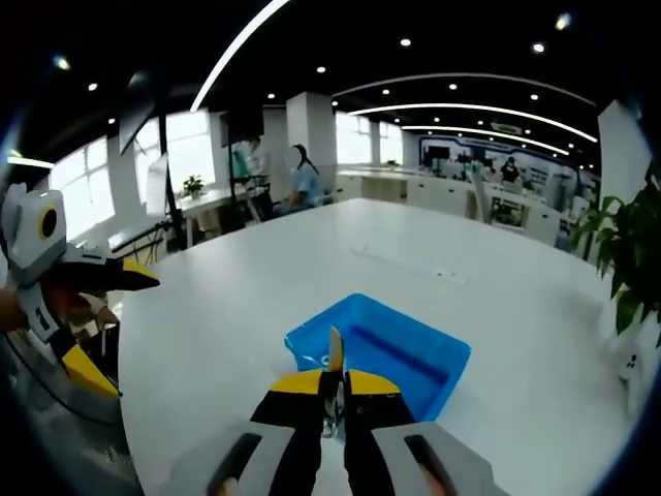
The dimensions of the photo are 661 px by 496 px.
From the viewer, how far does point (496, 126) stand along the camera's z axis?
311.4 centimetres

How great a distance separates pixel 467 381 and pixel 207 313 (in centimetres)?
41.0

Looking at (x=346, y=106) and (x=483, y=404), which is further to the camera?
(x=346, y=106)

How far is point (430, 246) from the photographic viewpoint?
553mm

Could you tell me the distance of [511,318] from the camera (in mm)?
273

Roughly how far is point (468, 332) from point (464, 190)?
2.36 meters

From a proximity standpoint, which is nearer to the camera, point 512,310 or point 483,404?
point 483,404

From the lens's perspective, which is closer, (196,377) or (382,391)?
(382,391)

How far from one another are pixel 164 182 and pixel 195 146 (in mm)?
3939

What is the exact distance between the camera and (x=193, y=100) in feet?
8.39

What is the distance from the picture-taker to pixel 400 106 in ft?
12.14

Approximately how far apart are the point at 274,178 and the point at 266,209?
2.27 meters

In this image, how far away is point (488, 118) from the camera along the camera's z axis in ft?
10.61

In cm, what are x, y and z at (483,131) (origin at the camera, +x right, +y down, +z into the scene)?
(378.4, -329.2, 378.0)

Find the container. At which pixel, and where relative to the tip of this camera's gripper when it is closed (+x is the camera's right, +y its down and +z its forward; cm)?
[398,351], offset (7.7, 5.1, 12.4)

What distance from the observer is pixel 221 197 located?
191.9 centimetres

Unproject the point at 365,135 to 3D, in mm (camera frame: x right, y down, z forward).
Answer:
(828, -3336, 5028)

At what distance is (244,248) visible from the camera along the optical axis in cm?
59.5

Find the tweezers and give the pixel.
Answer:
(334,364)
